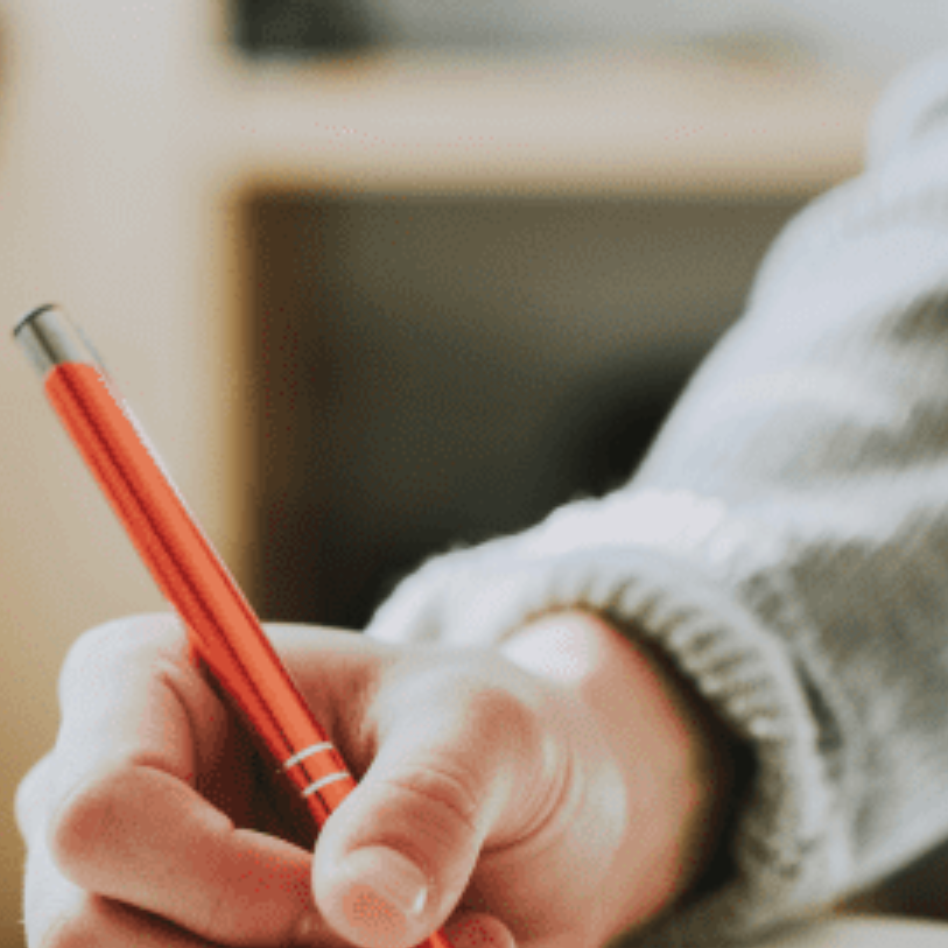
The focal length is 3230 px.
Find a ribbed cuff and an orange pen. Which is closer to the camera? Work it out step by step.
Ribbed cuff: at (704, 652), depth ≈ 52.3 cm
Orange pen: at (239, 655), depth ≈ 44.6 cm
Compare the depths: 44.6 < 52.3
Closer to the camera: orange pen
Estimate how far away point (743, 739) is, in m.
0.533
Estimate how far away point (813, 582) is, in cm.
54.1
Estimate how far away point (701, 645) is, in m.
0.523
